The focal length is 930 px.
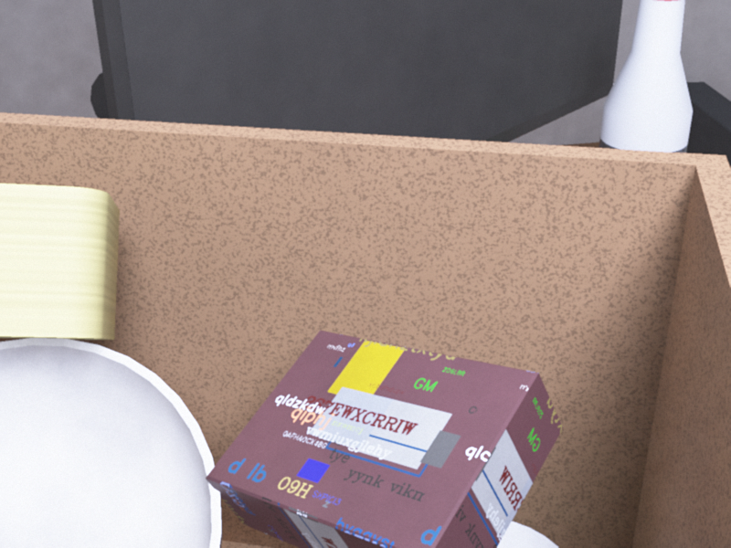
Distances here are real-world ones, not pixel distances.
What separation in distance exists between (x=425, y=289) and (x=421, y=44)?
285 mm

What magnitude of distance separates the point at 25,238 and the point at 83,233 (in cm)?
1.9

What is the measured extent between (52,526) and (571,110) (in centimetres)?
59.1

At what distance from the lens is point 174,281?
406 millimetres

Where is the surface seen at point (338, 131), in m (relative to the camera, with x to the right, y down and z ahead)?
(-0.017, -0.089, 0.583)

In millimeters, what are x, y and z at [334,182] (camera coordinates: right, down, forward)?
(-12, -36, 368)

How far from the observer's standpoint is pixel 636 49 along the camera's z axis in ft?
2.06

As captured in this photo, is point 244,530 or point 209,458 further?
point 244,530

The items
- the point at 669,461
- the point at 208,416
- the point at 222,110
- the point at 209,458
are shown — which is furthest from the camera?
the point at 222,110

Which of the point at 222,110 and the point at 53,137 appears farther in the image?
the point at 222,110

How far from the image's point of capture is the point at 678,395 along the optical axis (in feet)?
1.08

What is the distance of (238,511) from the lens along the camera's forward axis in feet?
1.01

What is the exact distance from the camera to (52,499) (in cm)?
35.0

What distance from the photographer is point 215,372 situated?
0.42 meters

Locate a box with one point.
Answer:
(388, 448)

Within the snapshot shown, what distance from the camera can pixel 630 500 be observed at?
16.18 inches

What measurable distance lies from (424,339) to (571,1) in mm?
451

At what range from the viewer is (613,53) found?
829mm
